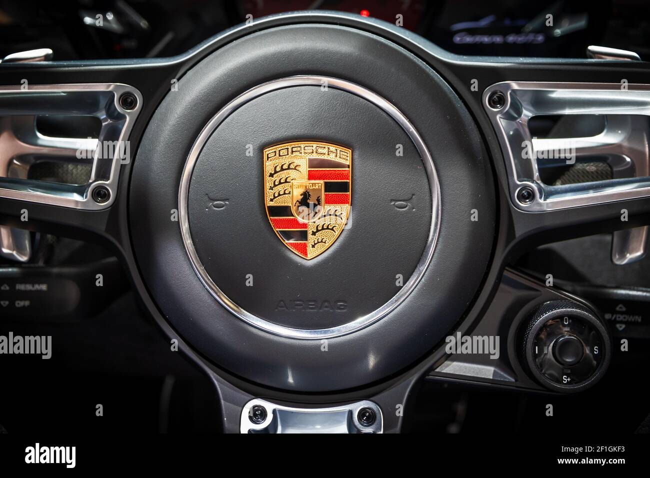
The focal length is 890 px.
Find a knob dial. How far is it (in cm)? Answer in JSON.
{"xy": [566, 346], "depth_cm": 34.7}
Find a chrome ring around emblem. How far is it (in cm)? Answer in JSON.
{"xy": [359, 319], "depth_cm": 34.2}
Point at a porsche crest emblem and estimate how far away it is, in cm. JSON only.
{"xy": [307, 193], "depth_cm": 33.5}
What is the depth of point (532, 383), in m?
0.360
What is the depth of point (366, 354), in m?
0.343
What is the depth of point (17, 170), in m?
0.377
